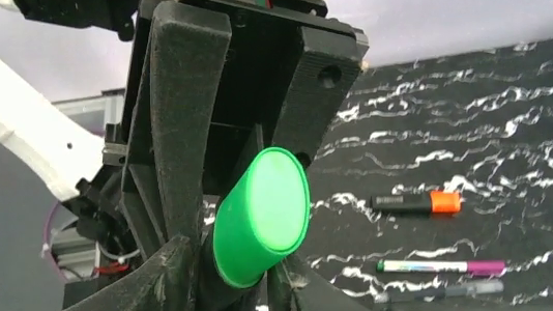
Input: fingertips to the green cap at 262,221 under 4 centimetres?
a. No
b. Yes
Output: a.
